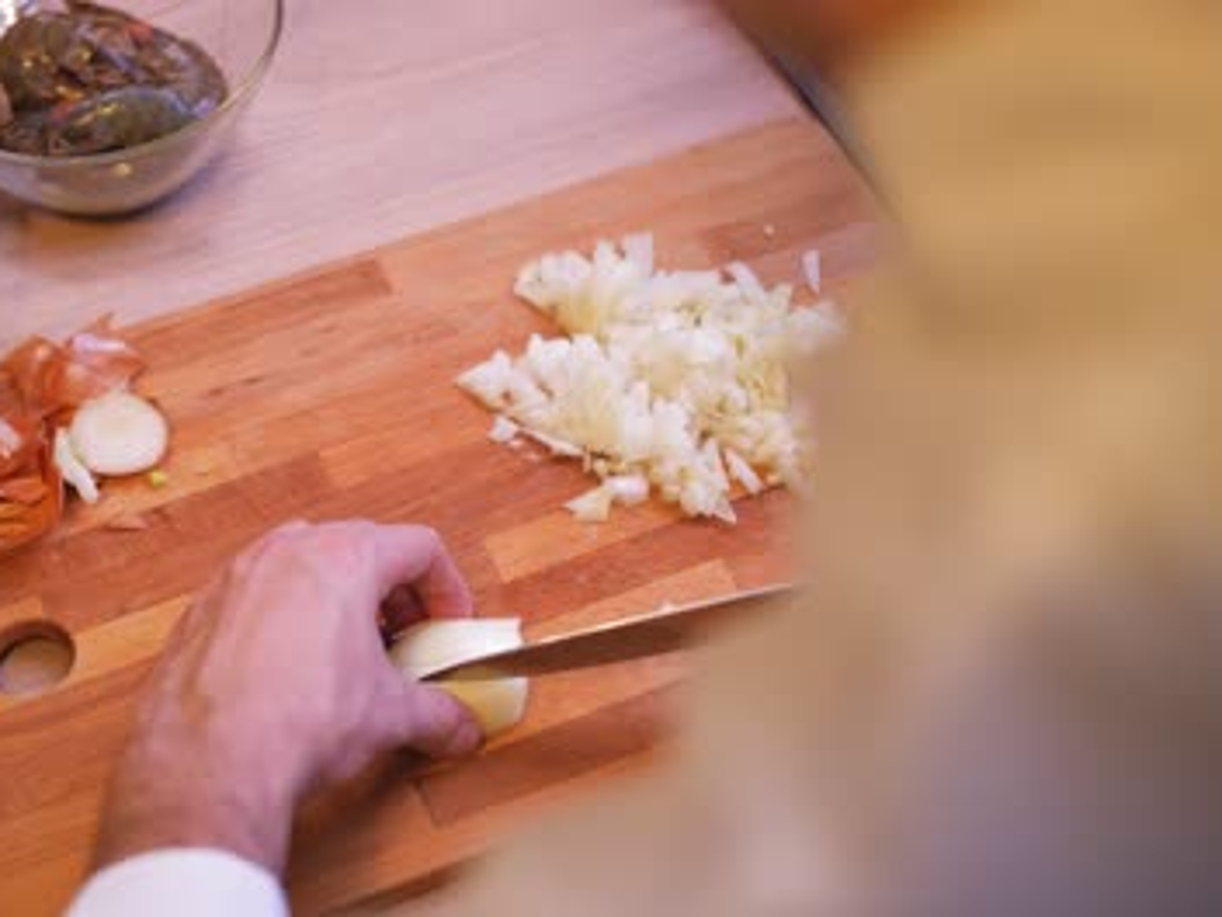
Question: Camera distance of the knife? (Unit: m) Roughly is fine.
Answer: 0.87 metres.

